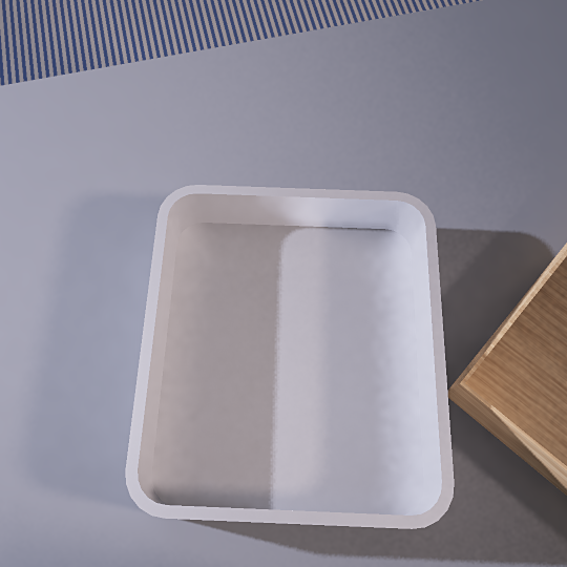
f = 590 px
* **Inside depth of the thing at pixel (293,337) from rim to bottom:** 0.028 m
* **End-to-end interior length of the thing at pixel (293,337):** 0.131 m
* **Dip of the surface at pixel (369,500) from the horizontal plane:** 0°
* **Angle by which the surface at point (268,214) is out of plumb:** 0°
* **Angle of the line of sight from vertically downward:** 22°
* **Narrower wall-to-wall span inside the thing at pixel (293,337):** 0.114 m
